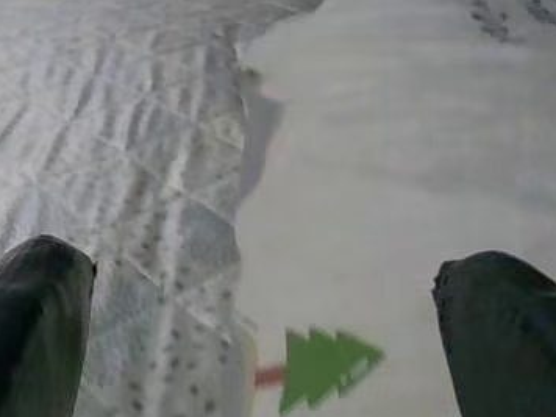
> In terms of distance to the camera, which is greater: the spot at pixel (377,124) or the spot at pixel (503,356)?
Options: the spot at pixel (377,124) | the spot at pixel (503,356)
the spot at pixel (377,124)
> Q: distance between the spot at pixel (498,21) and the spot at pixel (377,124)?
Options: 8.1 centimetres | 13.9 centimetres
13.9 centimetres
> From the camera, how far is the spot at pixel (523,55)?
Options: 61.2 centimetres | 144.9 centimetres | 94.1 centimetres | 39.7 centimetres
39.7 centimetres
> Depth estimate for the spot at pixel (358,245), please.
Options: 30.7 centimetres | 50.7 centimetres | 18.6 centimetres
30.7 centimetres
> Estimate how far from the lens the spot at pixel (256,238) is.
Options: 36.4 centimetres | 22.5 centimetres | 13.9 centimetres
36.4 centimetres
